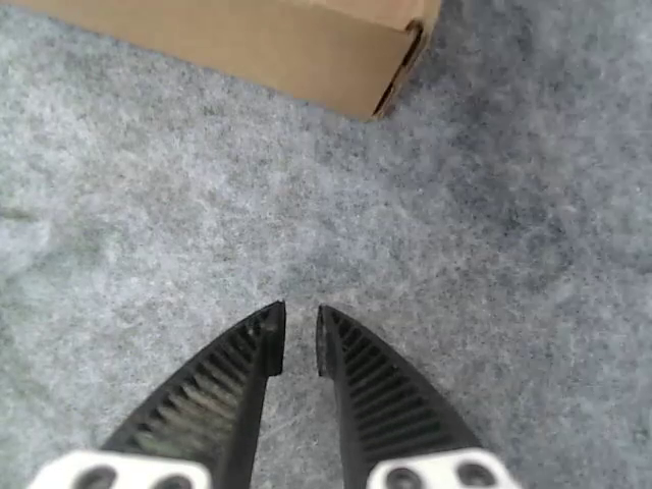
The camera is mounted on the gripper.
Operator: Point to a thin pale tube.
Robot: This photo doesn't show any thin pale tube.
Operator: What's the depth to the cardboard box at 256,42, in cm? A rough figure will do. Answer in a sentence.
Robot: The distance from the camera to the cardboard box at 256,42 comes out to 13 cm.
